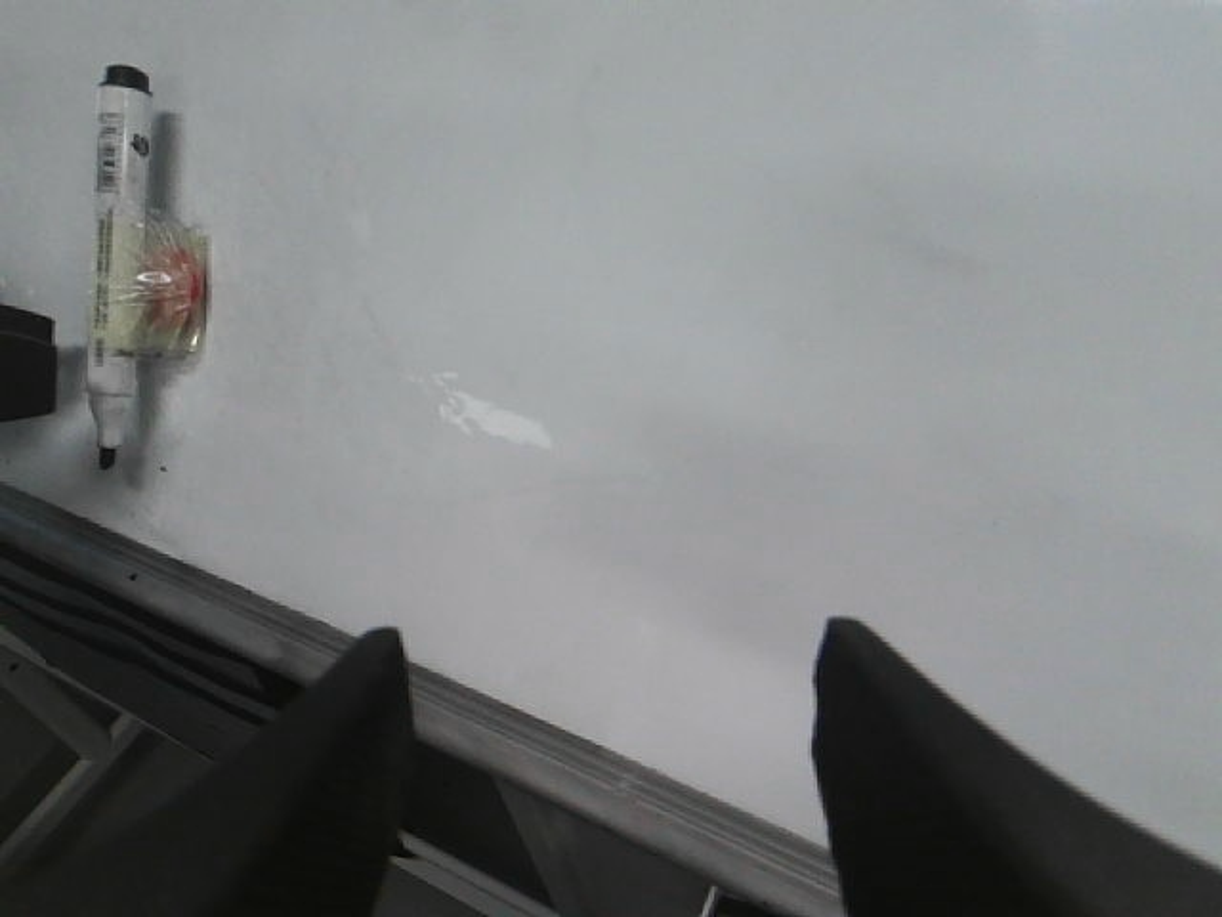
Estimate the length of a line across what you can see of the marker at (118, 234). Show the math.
Actual size ≈ 13.9 cm
Opposite edges: (109, 467), (126, 66)
Apparent size = √((126 - 109)² + (467 - 66)²) = 401 px
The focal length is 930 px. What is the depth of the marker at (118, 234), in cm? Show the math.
Depth = focal length × actual size / apparent size = 930 × 13.9 / 401 = 32.2 cm
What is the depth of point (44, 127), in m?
0.361
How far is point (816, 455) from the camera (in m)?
0.233
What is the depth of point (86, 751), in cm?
120.9
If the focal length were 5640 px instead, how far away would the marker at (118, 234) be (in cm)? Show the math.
Depth = focal length × actual size / apparent size = 5640 × 13.9 / 401 = 195.5 cm
